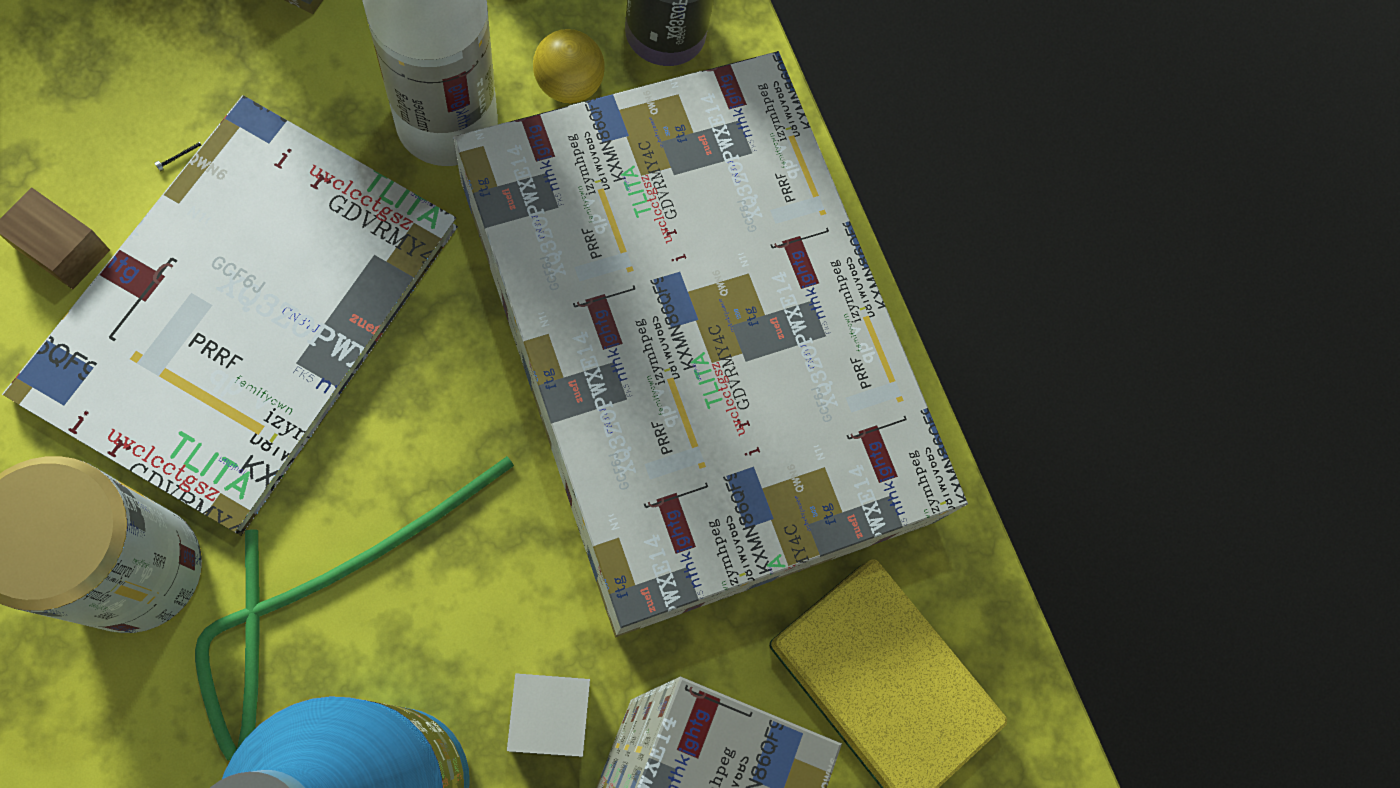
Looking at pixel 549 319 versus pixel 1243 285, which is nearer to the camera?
pixel 549 319

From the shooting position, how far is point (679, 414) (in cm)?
61.2

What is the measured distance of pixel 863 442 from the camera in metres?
0.62

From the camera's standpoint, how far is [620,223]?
0.64 metres

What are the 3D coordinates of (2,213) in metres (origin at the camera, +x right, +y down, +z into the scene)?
(-0.388, -0.100, 0.659)

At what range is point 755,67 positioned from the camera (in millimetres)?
674

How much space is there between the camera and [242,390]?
634 mm

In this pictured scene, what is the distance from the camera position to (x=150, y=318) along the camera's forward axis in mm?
639

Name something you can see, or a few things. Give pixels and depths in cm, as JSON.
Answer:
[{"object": "sponge", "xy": [888, 682], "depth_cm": 61.9}, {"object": "can", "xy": [91, 548], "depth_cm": 49.9}]

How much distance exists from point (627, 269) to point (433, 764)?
28.3 centimetres

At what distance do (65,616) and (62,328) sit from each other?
0.606 ft

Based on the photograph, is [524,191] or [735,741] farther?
[524,191]

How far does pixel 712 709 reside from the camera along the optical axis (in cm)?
37.5

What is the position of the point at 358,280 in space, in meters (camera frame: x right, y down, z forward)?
(-0.190, -0.063, 0.658)

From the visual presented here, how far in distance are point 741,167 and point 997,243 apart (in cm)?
94.9

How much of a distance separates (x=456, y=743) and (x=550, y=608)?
8.5 cm

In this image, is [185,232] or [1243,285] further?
[1243,285]

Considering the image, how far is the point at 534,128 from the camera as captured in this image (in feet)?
2.12
